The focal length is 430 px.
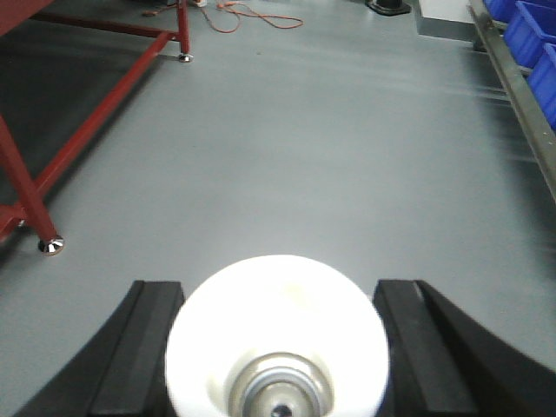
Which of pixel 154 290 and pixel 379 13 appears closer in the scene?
pixel 154 290

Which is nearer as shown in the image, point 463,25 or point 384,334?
point 384,334

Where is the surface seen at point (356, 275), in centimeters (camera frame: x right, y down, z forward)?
(26.2, 27.1, 143.5)

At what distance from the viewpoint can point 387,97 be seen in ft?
7.11

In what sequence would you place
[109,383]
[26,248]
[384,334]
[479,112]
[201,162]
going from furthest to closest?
[479,112] → [201,162] → [26,248] → [384,334] → [109,383]

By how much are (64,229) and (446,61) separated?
213.6 cm

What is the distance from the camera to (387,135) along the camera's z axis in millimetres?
1966

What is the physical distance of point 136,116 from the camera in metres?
1.92

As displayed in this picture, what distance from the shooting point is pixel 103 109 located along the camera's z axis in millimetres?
1719

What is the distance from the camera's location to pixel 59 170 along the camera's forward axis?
149.3 cm

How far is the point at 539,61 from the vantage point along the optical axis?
163.0cm

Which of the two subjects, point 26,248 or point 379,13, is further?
point 379,13

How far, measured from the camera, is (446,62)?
245.6cm

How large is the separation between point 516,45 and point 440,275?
109.7cm

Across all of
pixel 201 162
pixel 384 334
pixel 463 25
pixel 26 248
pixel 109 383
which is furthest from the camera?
pixel 463 25

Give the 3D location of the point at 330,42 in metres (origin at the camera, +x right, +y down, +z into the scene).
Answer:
(0.307, -0.887, 2.515)

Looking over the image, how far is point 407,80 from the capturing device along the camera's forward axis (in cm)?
229.6

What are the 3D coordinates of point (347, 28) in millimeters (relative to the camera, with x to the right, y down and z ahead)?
(429, -1019, 2651)

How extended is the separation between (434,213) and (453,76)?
106.1 cm

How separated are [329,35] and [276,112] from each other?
84.9cm

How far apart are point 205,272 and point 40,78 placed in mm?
1367

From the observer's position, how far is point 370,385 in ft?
0.32

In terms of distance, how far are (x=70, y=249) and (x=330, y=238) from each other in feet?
2.87
